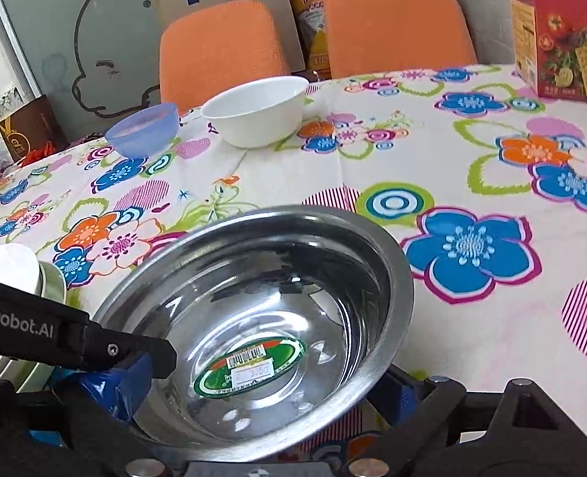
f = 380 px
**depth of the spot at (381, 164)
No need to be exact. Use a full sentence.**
In this image, the depth of the spot at (381, 164) is roughly 30 cm.

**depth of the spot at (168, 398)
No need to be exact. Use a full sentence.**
In this image, the depth of the spot at (168, 398) is roughly 15 cm.

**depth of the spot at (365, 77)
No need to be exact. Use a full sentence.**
In this image, the depth of the spot at (365, 77) is roughly 50 cm.

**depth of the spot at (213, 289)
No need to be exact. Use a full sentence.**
In this image, the depth of the spot at (213, 289) is roughly 18 cm.

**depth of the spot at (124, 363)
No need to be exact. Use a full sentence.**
In this image, the depth of the spot at (124, 363) is roughly 10 cm.

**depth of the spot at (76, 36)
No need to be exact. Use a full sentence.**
In this image, the depth of the spot at (76, 36) is roughly 131 cm.

